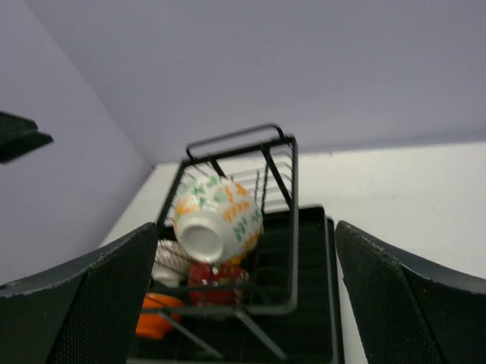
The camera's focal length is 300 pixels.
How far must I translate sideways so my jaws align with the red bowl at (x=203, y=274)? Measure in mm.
Approximately 76 mm to the left.
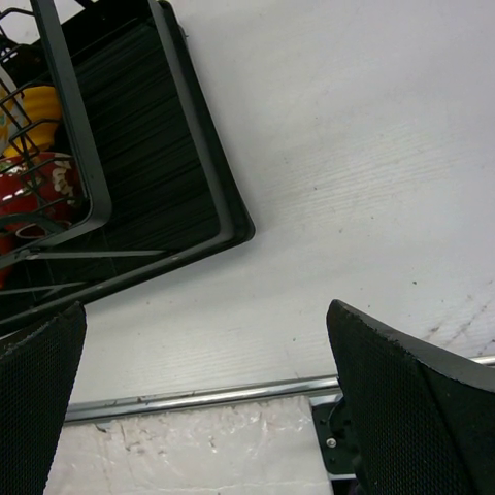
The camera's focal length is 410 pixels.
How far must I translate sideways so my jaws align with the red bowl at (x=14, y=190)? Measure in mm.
Approximately 191 mm to the left.
